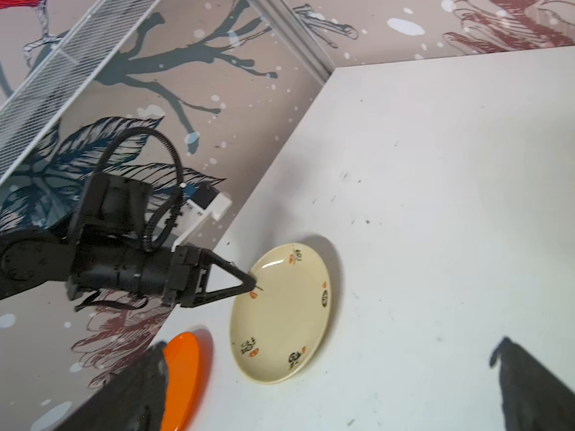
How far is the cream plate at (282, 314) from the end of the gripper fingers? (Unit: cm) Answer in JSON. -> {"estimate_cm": 35.3}
